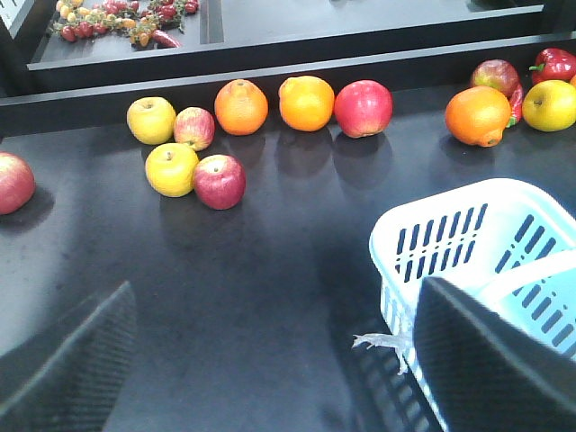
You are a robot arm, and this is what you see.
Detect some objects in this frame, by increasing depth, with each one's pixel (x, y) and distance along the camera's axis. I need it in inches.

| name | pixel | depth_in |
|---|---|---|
| white plastic basket | [508, 244] | 19.9 |
| red apple | [220, 181] | 24.5 |
| yellow apple | [169, 168] | 25.4 |
| orange fruit | [477, 115] | 26.2 |
| yellow apple | [550, 105] | 26.8 |
| red apple | [362, 108] | 27.4 |
| red apple | [193, 126] | 28.2 |
| orange fruit | [306, 103] | 28.2 |
| orange fruit | [240, 107] | 28.6 |
| yellow apple | [150, 120] | 28.6 |
| red apple | [500, 75] | 28.9 |
| red chili pepper | [516, 99] | 29.5 |
| red chili pepper | [551, 63] | 29.5 |
| red chili pepper | [162, 38] | 38.6 |

